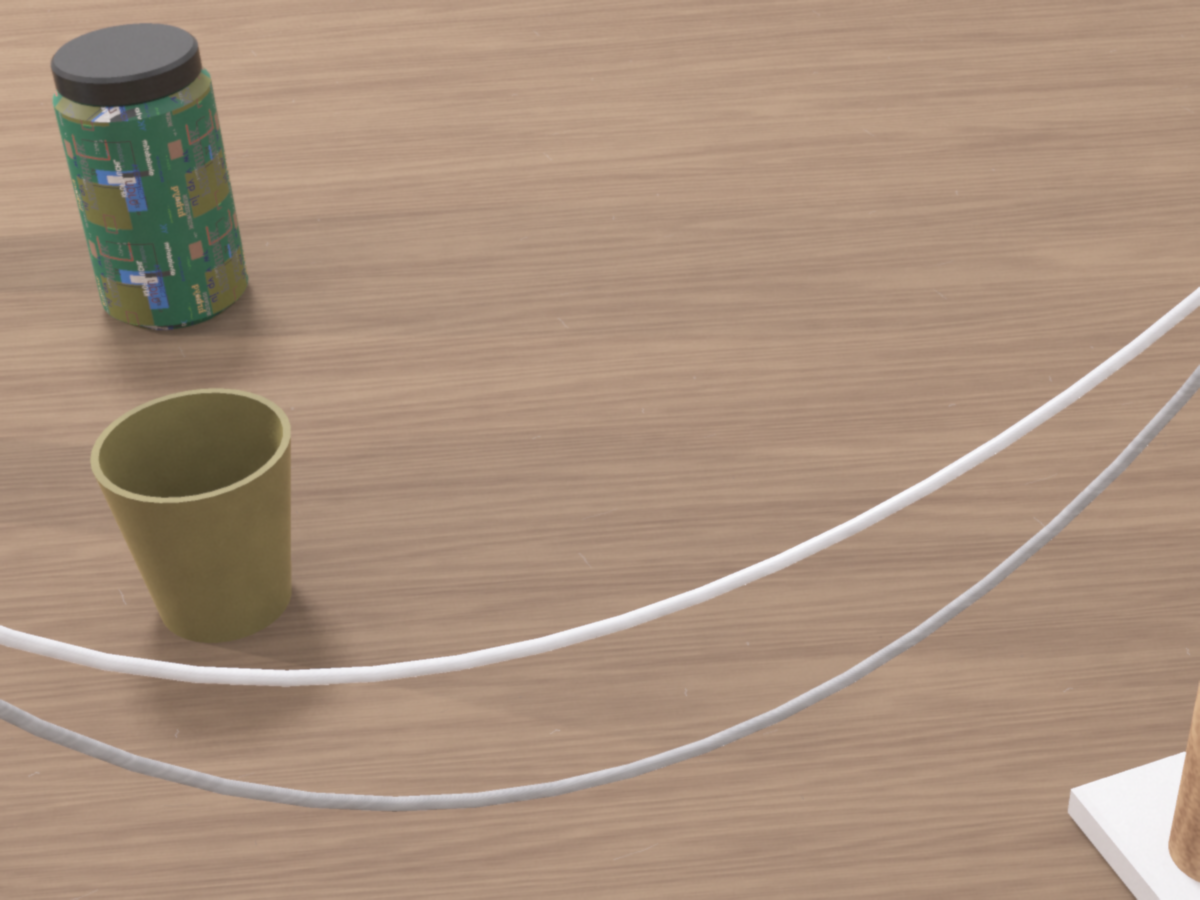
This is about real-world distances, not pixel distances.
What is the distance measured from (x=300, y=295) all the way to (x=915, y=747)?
437 mm

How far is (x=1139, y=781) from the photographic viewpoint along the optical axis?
59.9 cm

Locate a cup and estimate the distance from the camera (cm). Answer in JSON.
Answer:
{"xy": [211, 538], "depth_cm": 66.4}

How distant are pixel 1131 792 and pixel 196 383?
0.482m

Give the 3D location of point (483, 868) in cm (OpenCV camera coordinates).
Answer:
(-3.9, 14.2, 60.1)

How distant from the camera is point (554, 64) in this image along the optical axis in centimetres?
115.7

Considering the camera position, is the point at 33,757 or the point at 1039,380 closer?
the point at 33,757

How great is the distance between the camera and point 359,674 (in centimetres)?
40.5

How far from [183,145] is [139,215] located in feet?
0.135

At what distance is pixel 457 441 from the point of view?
810 millimetres

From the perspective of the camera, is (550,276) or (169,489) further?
(550,276)

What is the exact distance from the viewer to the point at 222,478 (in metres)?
0.726

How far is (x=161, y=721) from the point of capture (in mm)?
668

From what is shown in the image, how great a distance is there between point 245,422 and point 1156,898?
38.3 centimetres

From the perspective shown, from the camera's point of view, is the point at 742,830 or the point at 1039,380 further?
the point at 1039,380

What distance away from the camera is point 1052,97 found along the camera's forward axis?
1.078 metres

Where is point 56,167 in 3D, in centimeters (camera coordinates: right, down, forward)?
(-32.7, -17.0, 106.7)

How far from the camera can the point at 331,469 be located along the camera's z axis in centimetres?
79.7
